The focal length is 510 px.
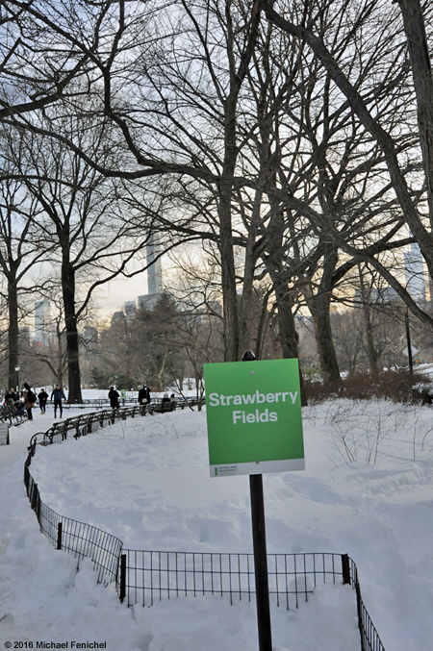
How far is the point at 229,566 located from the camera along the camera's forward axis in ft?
16.8

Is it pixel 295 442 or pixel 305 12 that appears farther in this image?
pixel 305 12

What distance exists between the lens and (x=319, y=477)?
855cm

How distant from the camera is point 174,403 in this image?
90.1ft

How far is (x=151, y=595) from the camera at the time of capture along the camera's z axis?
5.01 meters

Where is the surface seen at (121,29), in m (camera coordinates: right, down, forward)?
(-1.72, -5.38, 9.30)

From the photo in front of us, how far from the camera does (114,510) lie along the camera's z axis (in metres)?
7.77

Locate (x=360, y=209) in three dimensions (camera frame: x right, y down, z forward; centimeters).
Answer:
(291, -235, 1036)

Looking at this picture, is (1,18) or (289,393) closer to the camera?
(289,393)

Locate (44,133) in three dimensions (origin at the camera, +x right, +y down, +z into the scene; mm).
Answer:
(-3165, -3546, 9438)

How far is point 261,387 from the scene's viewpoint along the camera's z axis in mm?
3805

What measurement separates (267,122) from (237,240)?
25.3 ft

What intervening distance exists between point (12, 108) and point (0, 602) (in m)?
8.25

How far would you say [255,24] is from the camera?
10.3 m

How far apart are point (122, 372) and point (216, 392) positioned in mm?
58509

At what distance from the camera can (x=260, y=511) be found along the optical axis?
12.5ft

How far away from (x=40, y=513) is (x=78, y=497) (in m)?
1.23

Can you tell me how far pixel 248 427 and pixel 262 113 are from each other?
34.2ft

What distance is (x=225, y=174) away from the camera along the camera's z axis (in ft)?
41.8

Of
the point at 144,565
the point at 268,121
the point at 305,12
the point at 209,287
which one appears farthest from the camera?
the point at 209,287

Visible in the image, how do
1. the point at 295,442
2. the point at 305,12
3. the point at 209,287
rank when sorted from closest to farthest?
1. the point at 295,442
2. the point at 305,12
3. the point at 209,287

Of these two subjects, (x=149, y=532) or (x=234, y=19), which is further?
(x=234, y=19)

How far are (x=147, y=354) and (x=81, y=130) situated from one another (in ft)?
144
